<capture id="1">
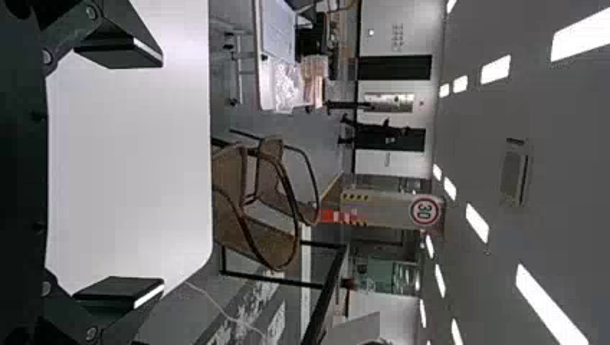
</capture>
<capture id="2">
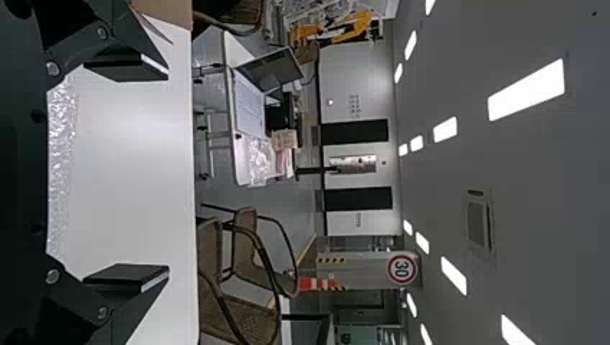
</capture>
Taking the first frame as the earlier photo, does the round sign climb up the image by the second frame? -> no
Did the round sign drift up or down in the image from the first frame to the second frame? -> down
